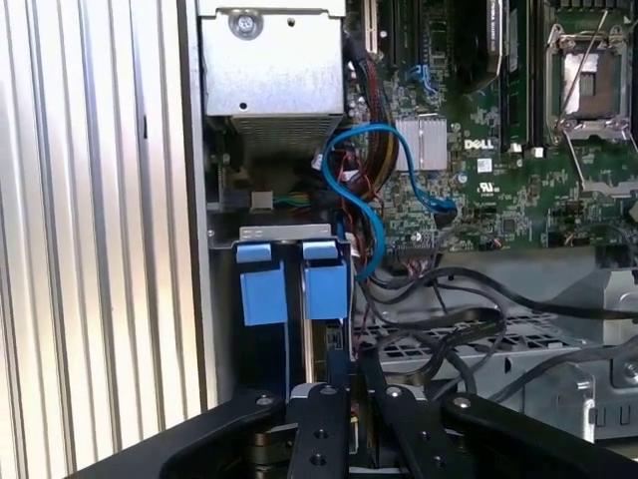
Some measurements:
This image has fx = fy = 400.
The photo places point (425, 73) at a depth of 0.315 m.
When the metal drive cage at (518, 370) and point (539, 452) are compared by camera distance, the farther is the metal drive cage at (518, 370).
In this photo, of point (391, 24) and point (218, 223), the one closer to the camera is point (218, 223).
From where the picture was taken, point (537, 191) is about 0.347 m away.
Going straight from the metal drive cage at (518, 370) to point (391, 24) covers 0.283 m.
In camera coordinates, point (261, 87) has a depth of 0.177 m.
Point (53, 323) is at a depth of 0.328 m.
